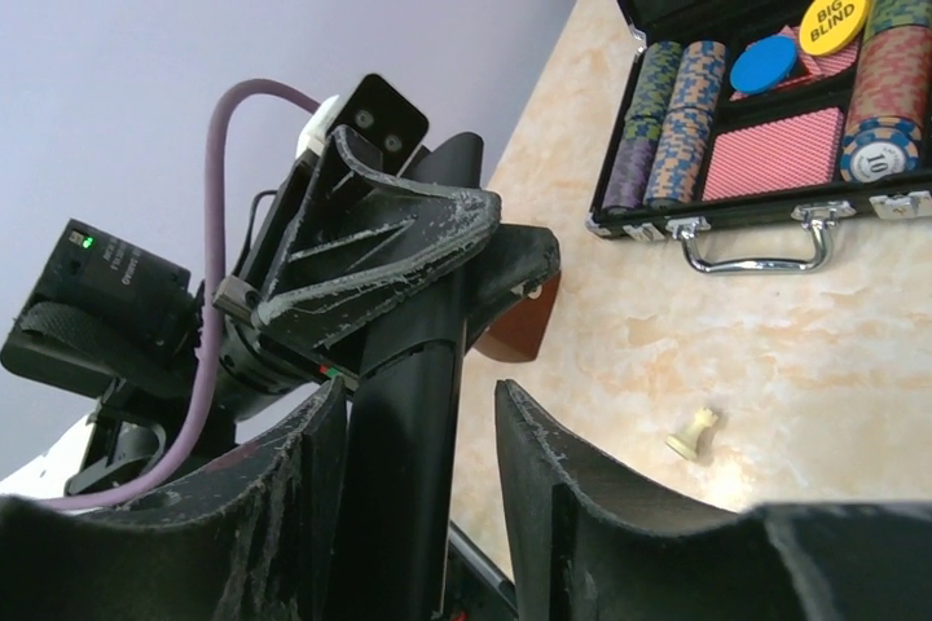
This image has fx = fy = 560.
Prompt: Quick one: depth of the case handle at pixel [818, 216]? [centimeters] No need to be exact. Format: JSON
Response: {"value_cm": 37}

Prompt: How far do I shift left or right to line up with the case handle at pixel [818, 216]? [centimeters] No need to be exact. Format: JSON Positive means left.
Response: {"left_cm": -26}

